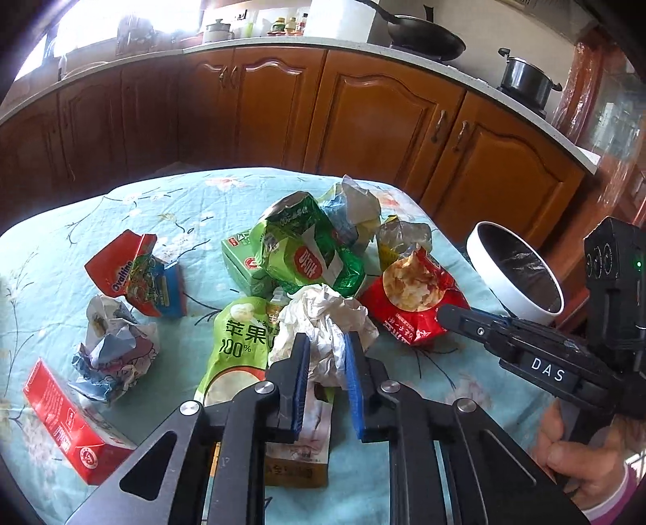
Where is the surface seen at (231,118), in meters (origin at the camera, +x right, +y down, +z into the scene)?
(-0.425, -0.702, 0.896)

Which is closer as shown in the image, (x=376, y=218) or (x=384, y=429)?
(x=384, y=429)

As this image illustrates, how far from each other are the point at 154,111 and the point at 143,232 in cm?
126.0

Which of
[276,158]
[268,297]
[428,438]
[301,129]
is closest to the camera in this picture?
[428,438]

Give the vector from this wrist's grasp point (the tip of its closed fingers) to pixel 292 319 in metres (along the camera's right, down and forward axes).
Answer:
(-0.018, -0.012, -0.001)

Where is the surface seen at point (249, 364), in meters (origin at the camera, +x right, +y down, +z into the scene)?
(-0.046, 0.053, 0.140)

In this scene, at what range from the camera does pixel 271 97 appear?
0.762 meters

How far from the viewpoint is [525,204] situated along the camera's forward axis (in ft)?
1.888

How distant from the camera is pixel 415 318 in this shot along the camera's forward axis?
0.174m

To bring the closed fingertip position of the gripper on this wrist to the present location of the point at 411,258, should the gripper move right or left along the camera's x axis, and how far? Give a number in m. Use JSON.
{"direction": "right", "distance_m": 0.060}

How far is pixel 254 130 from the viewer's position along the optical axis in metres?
0.890

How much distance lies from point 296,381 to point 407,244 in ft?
0.549

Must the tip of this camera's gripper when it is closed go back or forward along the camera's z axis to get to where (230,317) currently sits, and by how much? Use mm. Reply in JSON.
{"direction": "forward", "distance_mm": 29}

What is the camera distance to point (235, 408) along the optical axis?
6.4cm

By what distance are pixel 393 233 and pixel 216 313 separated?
16.5 centimetres

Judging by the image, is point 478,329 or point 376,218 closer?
point 478,329

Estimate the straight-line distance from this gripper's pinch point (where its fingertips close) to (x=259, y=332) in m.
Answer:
0.051

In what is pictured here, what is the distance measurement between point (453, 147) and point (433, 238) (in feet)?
1.655

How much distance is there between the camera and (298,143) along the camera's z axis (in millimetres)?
847

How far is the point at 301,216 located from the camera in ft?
0.579

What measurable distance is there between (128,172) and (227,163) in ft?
1.954

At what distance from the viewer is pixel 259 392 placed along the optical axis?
0.243 ft

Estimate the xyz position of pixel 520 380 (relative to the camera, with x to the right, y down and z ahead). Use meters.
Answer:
(0.194, 0.104, 0.179)

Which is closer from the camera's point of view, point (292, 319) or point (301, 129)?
point (292, 319)

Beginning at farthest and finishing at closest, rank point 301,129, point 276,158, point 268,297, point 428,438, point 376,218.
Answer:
point 276,158
point 301,129
point 376,218
point 268,297
point 428,438

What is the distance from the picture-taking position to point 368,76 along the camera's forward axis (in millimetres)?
581

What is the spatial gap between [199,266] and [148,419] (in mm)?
138
